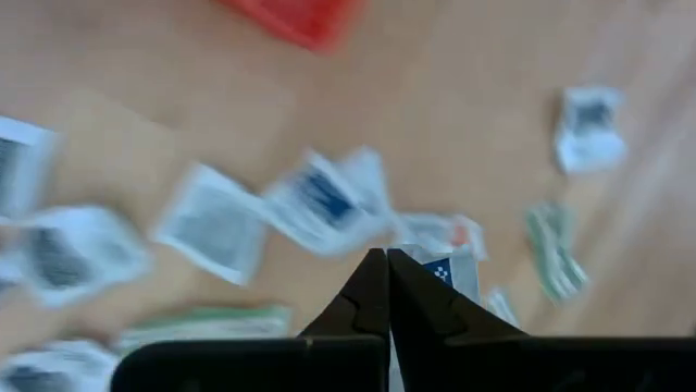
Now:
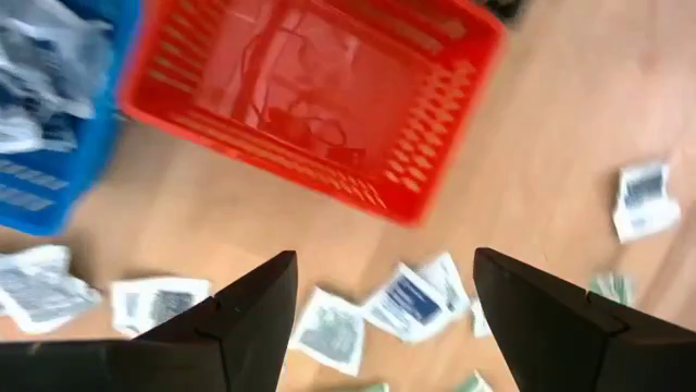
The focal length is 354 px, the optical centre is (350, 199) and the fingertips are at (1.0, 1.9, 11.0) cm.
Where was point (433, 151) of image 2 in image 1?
out of view
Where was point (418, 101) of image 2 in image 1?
out of view
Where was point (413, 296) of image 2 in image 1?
[326, 194]
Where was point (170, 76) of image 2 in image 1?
out of view
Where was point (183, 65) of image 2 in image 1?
out of view
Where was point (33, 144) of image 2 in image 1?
out of view
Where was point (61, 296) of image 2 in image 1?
out of view
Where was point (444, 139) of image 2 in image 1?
out of view
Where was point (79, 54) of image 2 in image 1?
out of view
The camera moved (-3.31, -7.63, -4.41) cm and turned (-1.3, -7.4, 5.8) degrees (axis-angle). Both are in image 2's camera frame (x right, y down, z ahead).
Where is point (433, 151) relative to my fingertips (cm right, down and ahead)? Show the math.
Same point in image 1: out of view, so can't triangulate
Depth ≈ 18.8 cm
Right of the camera = (x - centre x) × depth / focal length = (433 - 350) × 18.8 / 354 = 4.4 cm
Down from the camera = (y - centre y) × depth / focal length = (151 - 199) × 18.8 / 354 = -2.5 cm
Offset = (right, down, depth) - fingertips = (4.4, -2.5, 18.8) - (1.0, 1.9, 11.0) = (3.4, -4.4, 7.8) cm
Between the fingers? no
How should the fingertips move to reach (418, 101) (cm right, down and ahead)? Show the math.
Same point in image 1: out of view, so can't triangulate
Depth ≈ 22.2 cm
Right of the camera = (x - centre x) × depth / focal length = (418 - 350) × 22.2 / 354 = 4.3 cm
Down from the camera = (y - centre y) × depth / focal length = (101 - 199) × 22.2 / 354 = -6.1 cm
Offset = (right, down, depth) - fingertips = (4.3, -6.1, 22.2) - (1.0, 1.9, 11.0) = (3.3, -8.0, 11.2) cm
Between the fingers? no
